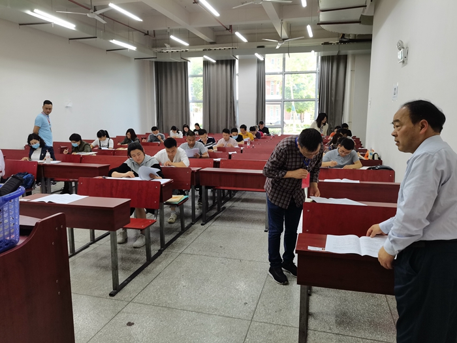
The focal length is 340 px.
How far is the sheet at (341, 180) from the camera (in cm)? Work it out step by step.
Edge pixels: (324, 179), (359, 181)
Physical size ≈ 39.7 cm
Size in pixels = sqrt((359 - 324)^2 + (181 - 179)^2) = 35 px
Depth = focal length * physical size / size in pixels = 340 * 39.7 / 35 = 385.7 cm
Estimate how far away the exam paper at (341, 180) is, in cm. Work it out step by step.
Edge pixels: (324, 179), (359, 181)
Physical size ≈ 39.6 cm
Size in pixels = sqrt((359 - 324)^2 + (181 - 179)^2) = 35 px
Depth = focal length * physical size / size in pixels = 340 * 39.6 / 35 = 384.7 cm
